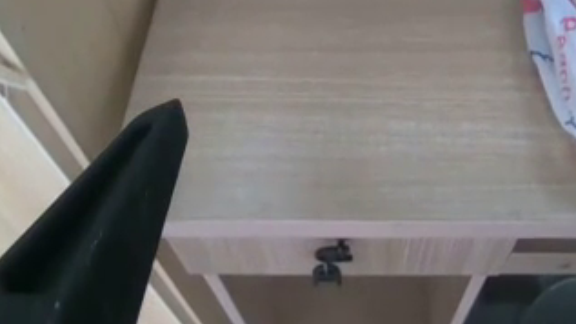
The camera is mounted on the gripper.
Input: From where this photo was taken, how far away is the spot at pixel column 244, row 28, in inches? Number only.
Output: 20.6
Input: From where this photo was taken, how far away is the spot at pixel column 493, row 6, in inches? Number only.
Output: 20.4
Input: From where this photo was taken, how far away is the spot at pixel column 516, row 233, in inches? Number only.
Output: 16.3
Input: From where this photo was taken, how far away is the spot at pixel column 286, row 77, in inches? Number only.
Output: 19.3
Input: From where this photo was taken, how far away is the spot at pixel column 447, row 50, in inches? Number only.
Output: 19.4
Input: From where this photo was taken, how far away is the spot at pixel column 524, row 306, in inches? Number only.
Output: 41.2
